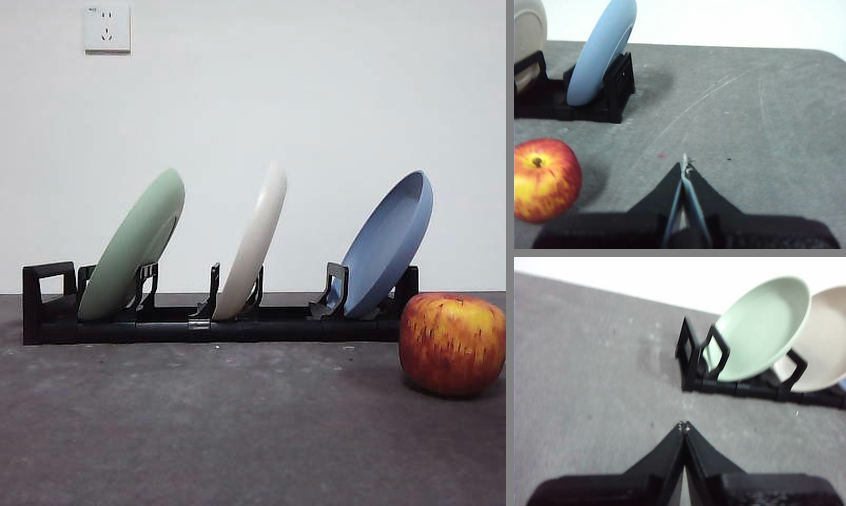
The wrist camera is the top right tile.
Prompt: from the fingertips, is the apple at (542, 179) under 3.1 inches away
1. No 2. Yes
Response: 1.

